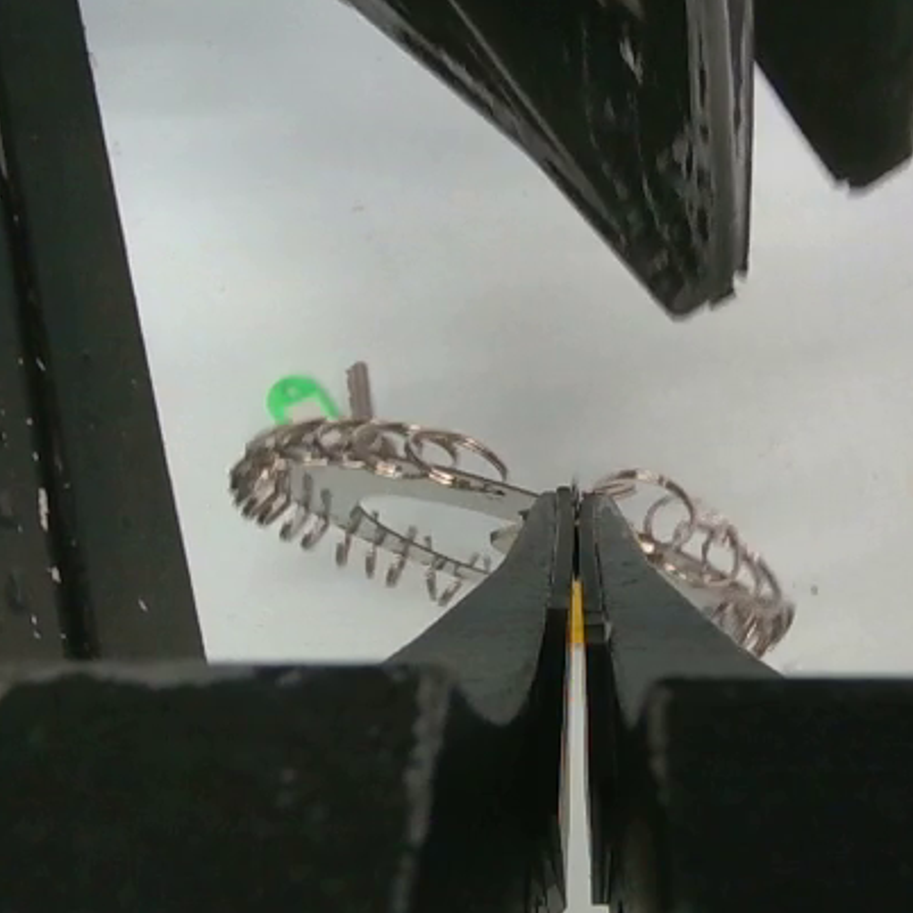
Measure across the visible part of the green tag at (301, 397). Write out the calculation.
Physical span ≈ 2.5 cm
Edges: (266, 402), (329, 394)
Span in pixels = √((329 − 266)² + (402 − 394)²) = 64 px
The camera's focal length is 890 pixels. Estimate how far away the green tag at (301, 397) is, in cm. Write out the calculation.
Depth = focal length × physical span ÷ span in pixels = 890 × 2.5 ÷ 64 = 34.8 cm
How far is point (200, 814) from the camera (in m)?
0.031
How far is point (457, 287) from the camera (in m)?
0.399
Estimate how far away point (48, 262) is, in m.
0.359
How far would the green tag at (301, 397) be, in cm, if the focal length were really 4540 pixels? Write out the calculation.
Depth = focal length × physical span ÷ span in pixels = 4540 × 2.5 ÷ 64 = 177.3 cm
